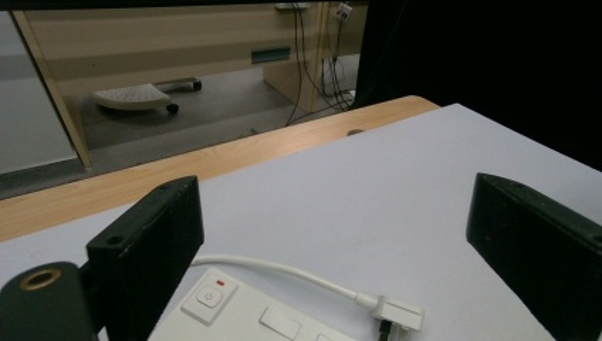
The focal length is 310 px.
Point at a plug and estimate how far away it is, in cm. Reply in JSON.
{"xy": [393, 310], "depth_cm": 23.7}
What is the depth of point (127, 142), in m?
1.469
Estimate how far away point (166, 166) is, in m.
0.431
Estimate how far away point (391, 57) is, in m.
1.353
